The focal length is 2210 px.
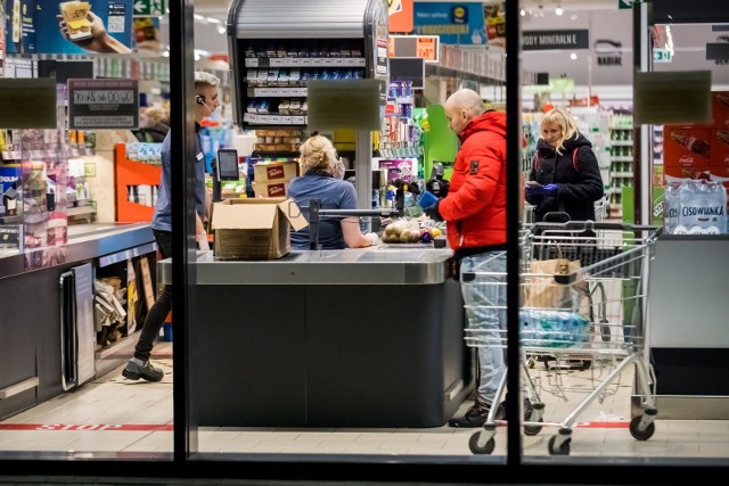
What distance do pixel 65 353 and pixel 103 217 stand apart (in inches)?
125

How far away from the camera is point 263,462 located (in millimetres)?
8946

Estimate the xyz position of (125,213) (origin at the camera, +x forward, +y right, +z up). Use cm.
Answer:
(1620, -175, 22)

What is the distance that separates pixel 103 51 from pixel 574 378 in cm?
335

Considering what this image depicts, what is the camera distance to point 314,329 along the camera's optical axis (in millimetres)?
10993

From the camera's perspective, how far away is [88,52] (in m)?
12.6

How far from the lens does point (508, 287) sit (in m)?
8.76

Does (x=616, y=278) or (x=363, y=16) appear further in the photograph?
(x=363, y=16)

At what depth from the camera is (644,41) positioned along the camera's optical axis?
429 inches

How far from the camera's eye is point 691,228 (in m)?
11.1

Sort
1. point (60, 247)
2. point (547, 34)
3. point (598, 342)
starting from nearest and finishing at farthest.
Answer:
point (598, 342) < point (60, 247) < point (547, 34)

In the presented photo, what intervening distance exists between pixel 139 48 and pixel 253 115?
8544mm

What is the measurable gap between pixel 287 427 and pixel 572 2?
18248 mm

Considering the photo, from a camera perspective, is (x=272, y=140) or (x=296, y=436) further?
(x=272, y=140)

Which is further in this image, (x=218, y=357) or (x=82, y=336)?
(x=82, y=336)

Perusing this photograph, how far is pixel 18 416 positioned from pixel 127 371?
1.63 metres

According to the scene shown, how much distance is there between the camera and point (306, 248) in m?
12.0

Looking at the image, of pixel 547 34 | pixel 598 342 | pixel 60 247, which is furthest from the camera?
pixel 547 34

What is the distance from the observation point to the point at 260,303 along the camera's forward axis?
11006 millimetres

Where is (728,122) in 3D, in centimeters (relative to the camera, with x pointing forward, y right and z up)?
(1087, 179, 59)

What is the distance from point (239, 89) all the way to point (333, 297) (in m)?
3.28

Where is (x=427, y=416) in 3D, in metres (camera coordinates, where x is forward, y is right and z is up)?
(11.02, 0.32, -0.86)

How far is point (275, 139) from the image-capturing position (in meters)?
14.4
